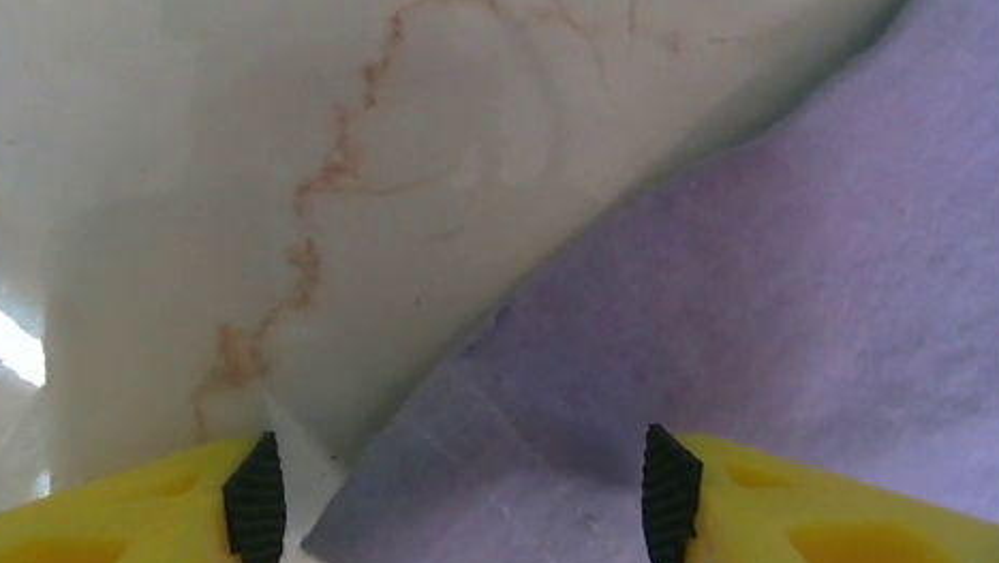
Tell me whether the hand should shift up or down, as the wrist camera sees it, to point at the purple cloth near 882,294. Up
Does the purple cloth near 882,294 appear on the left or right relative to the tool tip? Right
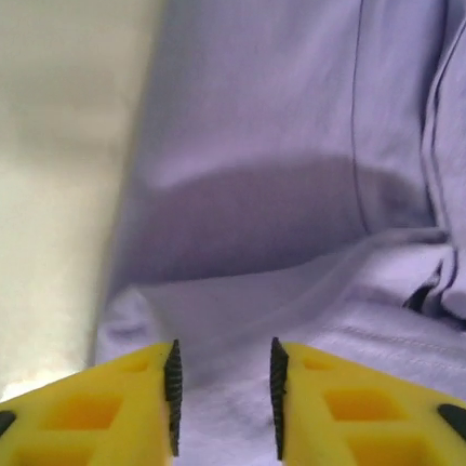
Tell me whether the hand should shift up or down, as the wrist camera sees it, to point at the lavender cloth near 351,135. Up
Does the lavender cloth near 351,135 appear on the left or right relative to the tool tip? Right
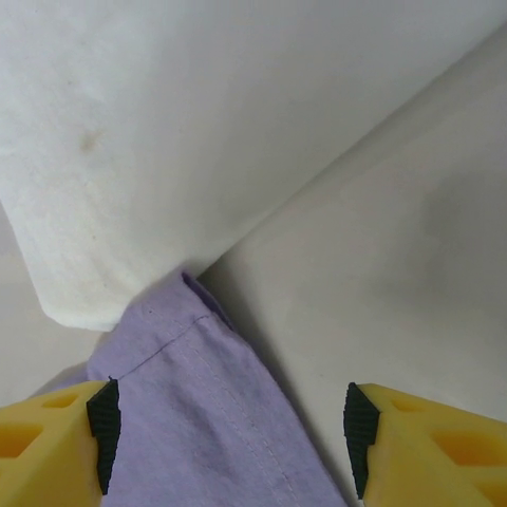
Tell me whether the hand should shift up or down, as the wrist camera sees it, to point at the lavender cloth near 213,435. Down
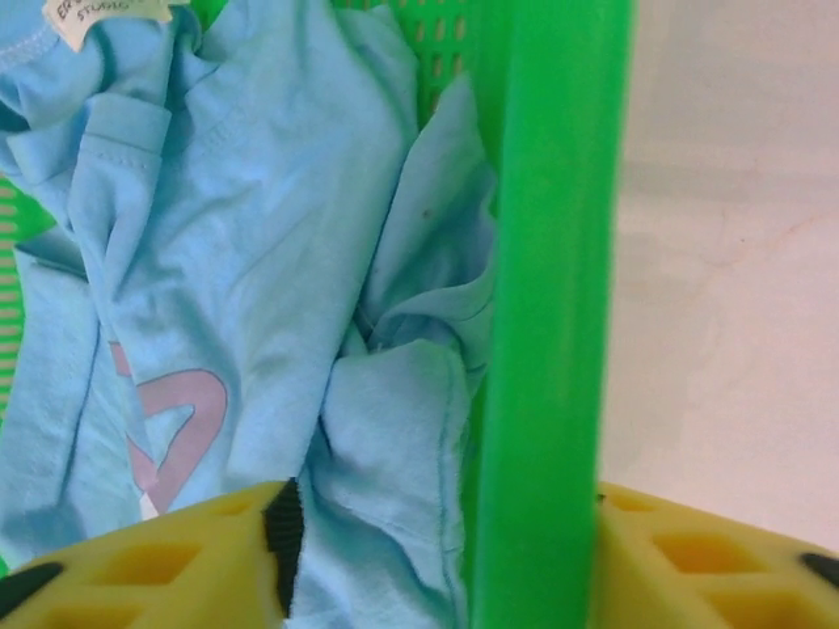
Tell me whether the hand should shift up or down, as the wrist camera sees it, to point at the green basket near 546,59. Up
